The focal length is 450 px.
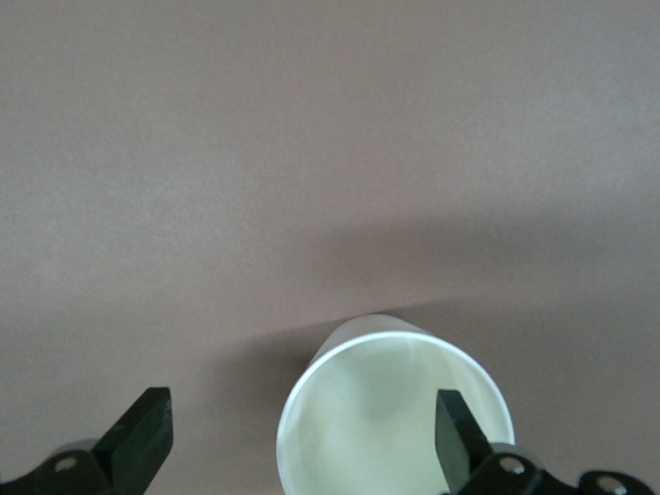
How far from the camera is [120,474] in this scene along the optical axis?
0.386 ft

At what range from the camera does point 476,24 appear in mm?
219

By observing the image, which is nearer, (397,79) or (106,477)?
(106,477)

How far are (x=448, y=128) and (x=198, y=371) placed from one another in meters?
0.172

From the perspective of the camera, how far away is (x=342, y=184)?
22.0 centimetres

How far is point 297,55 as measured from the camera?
217 mm

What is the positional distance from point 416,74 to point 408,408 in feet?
0.534

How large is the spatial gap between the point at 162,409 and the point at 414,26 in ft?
0.660

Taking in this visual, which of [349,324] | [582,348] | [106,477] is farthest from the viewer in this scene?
[582,348]

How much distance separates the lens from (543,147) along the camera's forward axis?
22.2cm

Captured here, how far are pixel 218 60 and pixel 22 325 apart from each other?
161mm

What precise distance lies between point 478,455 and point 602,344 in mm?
152

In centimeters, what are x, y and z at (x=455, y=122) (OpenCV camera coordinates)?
(6.2, -6.2, 22.1)

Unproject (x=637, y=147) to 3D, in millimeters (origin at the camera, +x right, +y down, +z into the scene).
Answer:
(155, -50, 224)

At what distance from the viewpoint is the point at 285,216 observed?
0.722 ft

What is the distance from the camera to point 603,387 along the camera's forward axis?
8.98 inches

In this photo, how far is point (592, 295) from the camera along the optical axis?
226 millimetres

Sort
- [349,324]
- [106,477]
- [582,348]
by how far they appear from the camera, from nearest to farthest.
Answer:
[106,477] → [349,324] → [582,348]

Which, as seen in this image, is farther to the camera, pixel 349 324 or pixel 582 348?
pixel 582 348

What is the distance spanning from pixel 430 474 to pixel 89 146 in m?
0.214

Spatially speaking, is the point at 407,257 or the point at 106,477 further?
the point at 407,257

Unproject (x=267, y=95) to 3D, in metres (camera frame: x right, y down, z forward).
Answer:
(-0.030, -0.074, 0.218)

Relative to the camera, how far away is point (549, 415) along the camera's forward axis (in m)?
0.228
